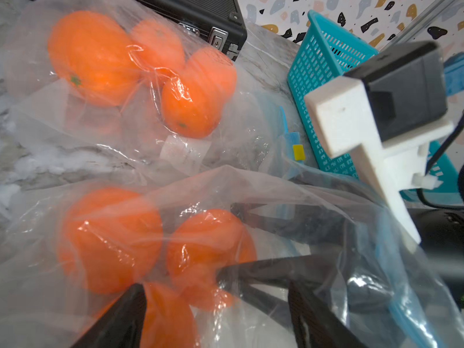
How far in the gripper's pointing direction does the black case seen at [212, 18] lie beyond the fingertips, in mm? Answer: 287 millimeters
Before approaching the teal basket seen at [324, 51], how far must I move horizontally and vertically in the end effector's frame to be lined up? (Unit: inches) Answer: 6.8 inches right and 4.8 inches up
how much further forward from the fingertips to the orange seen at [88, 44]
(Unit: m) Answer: 0.125 meters
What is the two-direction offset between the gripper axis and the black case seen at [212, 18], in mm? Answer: 7 millimeters left and 157 millimeters up
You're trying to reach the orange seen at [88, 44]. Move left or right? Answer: left
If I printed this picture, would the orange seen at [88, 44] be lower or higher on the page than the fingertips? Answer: higher
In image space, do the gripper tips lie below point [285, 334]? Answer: no
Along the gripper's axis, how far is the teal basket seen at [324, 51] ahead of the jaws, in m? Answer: 0.310 meters
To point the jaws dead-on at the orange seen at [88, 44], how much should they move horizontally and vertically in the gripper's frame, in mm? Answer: 104 millimeters left and 109 millimeters up
